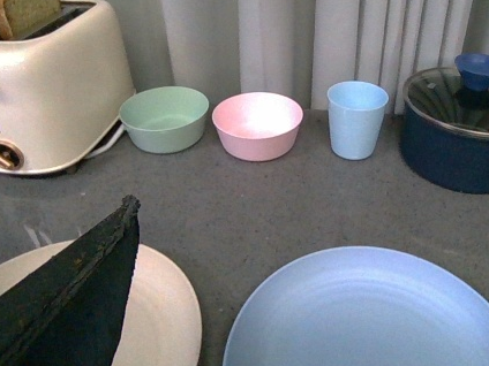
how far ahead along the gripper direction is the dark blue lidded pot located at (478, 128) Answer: 344 mm
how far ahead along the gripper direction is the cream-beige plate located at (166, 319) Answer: 162 mm
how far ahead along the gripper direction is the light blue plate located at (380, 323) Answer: 167 mm
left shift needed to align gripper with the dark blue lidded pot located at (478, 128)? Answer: No
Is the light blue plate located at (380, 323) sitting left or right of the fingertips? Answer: Right
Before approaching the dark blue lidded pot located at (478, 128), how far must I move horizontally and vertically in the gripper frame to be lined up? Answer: Right 195 mm; down 188 mm
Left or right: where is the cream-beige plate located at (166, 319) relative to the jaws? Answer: Left
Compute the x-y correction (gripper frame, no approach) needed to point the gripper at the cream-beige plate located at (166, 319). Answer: Left 107 mm; down 259 mm
